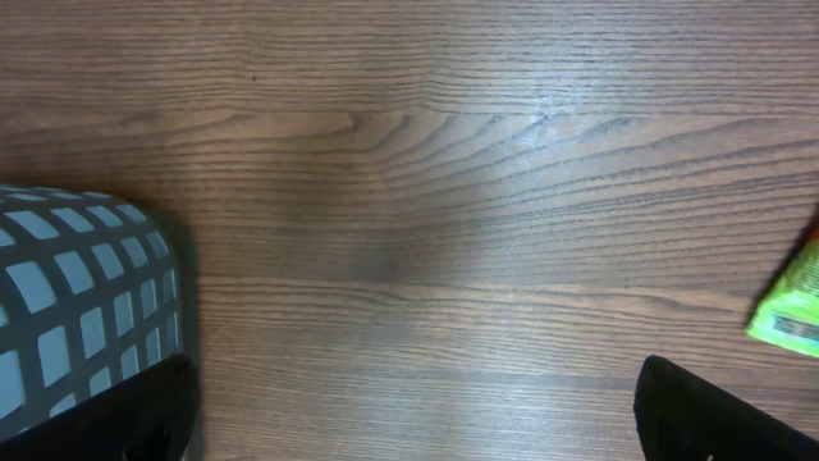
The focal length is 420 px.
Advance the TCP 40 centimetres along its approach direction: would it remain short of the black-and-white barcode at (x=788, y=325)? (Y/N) N
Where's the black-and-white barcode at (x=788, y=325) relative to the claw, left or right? Right
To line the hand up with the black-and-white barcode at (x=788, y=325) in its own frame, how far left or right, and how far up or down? Right 26.4 centimetres; down 11.3 centimetres
